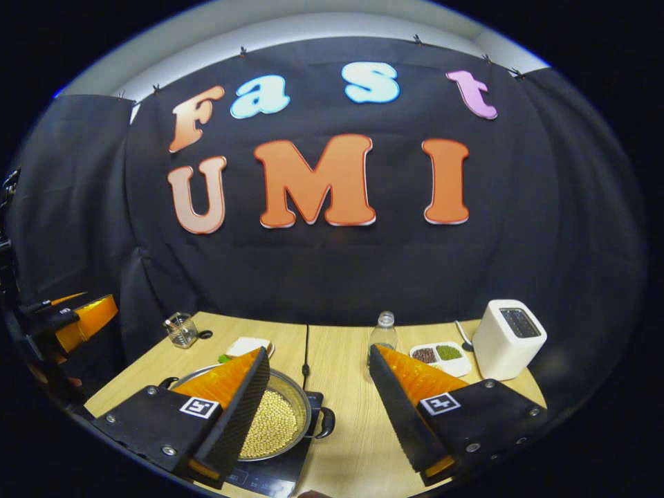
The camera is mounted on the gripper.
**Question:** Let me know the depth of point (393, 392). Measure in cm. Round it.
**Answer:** 8cm

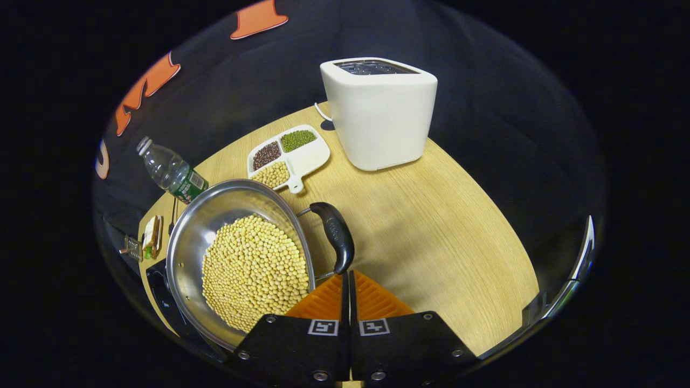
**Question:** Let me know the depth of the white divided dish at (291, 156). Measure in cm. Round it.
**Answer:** 29cm

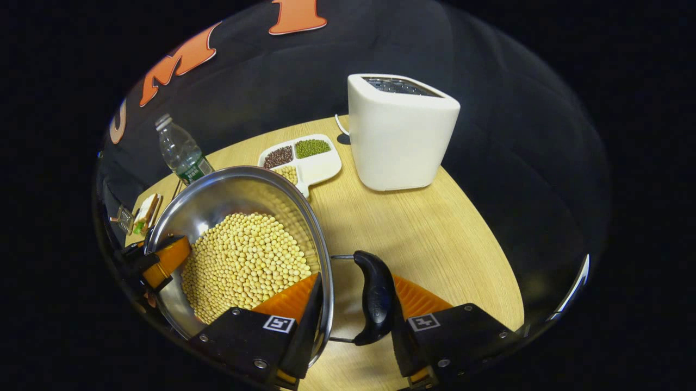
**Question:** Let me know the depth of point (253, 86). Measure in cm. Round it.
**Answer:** 33cm

